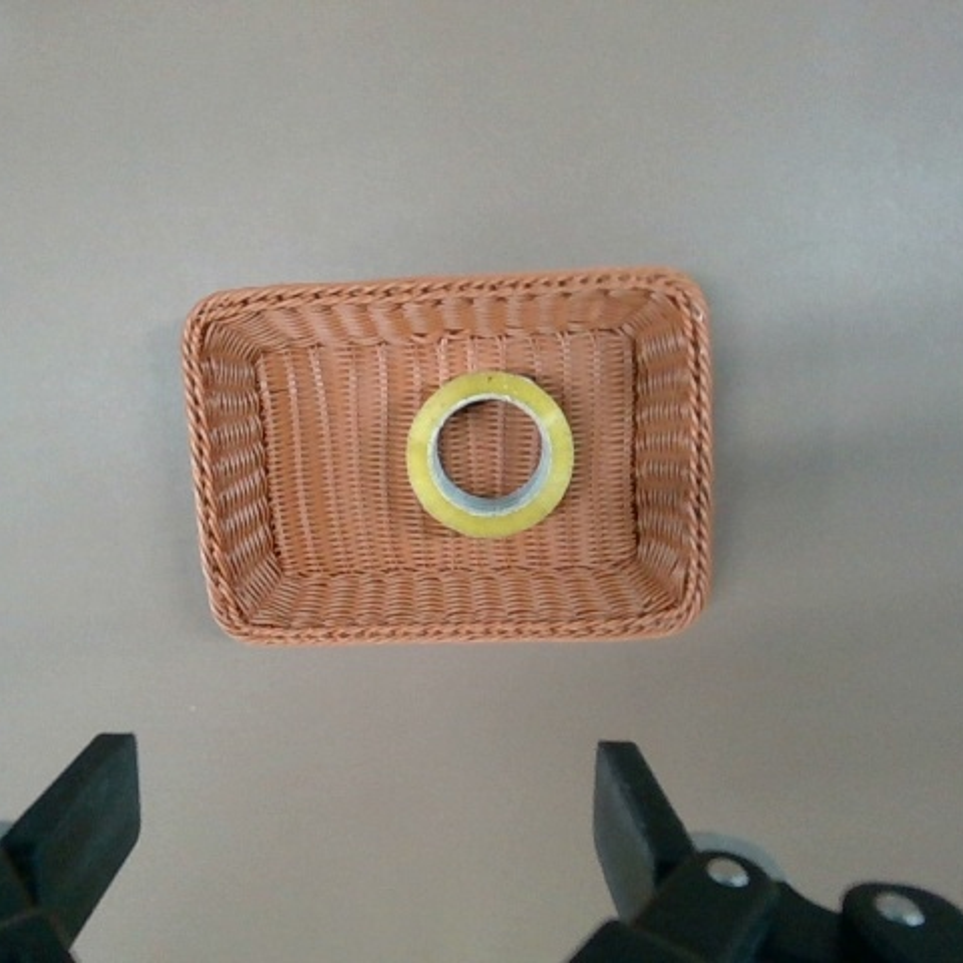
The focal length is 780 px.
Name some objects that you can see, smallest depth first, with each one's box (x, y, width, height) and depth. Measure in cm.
yellow tape roll: [405, 371, 169, 167], 53.6 cm
brown wicker basket: [183, 269, 529, 375], 57.6 cm

